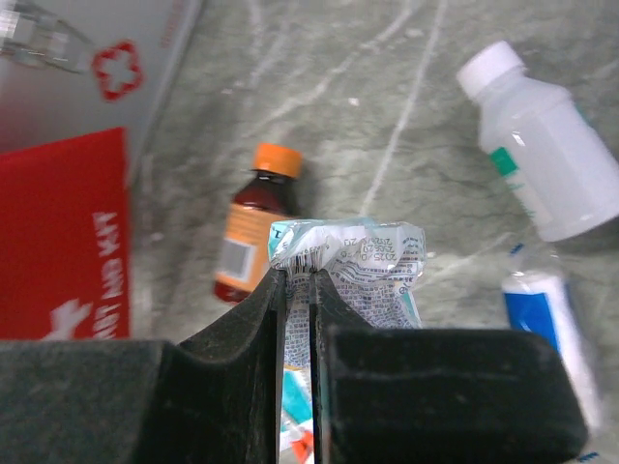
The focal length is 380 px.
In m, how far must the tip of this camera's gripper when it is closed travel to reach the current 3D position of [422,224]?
0.110

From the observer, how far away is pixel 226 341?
78 millimetres

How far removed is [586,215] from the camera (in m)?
0.172

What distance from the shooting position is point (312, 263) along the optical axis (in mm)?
144

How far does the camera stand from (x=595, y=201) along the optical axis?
0.170 meters

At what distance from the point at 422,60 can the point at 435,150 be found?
0.184 ft

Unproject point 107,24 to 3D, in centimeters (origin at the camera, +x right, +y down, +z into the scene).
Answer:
(-12.1, -11.9, 21.8)

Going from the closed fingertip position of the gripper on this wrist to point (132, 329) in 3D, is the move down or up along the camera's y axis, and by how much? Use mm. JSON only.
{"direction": "down", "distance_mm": 63}

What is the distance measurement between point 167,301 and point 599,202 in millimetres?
278

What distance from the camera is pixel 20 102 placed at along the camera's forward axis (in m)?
0.196

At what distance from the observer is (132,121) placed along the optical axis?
0.879 ft

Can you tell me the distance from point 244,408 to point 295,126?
8.47 inches

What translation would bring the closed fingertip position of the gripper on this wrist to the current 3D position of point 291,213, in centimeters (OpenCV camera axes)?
(-1.2, -2.7, 8.1)

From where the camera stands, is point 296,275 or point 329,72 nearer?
point 296,275

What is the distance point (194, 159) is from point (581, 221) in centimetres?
24.2

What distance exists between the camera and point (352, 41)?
0.799 feet

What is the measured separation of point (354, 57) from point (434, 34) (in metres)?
0.050

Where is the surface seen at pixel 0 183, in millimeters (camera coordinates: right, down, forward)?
(-133, -19, 158)

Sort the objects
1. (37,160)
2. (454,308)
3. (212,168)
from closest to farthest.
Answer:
(37,160)
(454,308)
(212,168)

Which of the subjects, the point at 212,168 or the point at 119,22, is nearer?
the point at 119,22

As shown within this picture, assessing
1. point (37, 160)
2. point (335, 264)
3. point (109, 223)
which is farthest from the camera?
point (109, 223)

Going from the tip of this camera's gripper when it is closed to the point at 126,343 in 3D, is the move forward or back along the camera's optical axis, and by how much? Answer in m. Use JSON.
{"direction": "back", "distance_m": 0.115}

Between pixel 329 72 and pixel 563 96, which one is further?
pixel 329 72

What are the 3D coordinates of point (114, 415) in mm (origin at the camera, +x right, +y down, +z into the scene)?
(-17, 16, 32)

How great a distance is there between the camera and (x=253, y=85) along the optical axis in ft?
0.868

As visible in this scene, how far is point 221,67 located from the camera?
27.1 cm

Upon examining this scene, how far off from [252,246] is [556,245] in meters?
0.173
